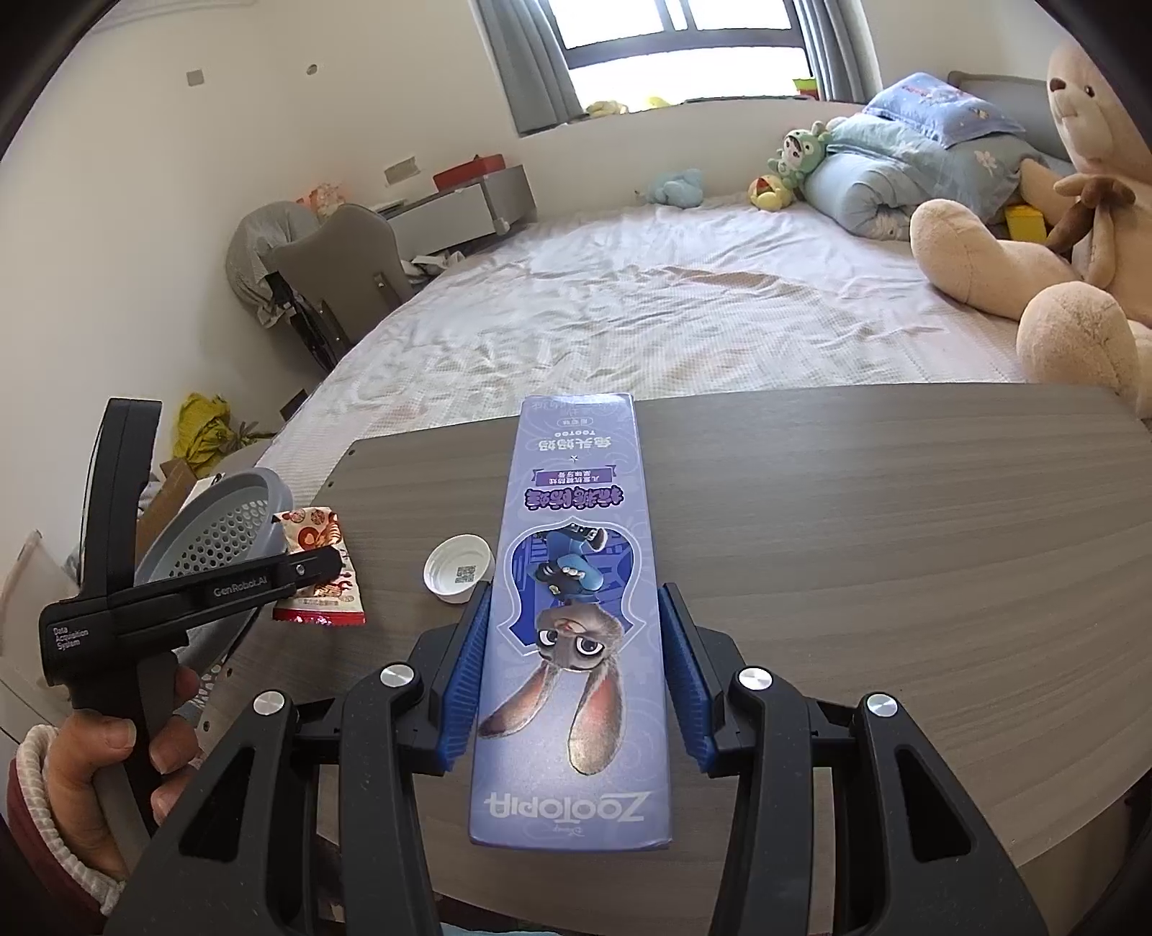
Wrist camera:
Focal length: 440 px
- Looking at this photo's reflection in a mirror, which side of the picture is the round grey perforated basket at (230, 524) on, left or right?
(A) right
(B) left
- A
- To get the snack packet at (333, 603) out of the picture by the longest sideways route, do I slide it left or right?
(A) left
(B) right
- B
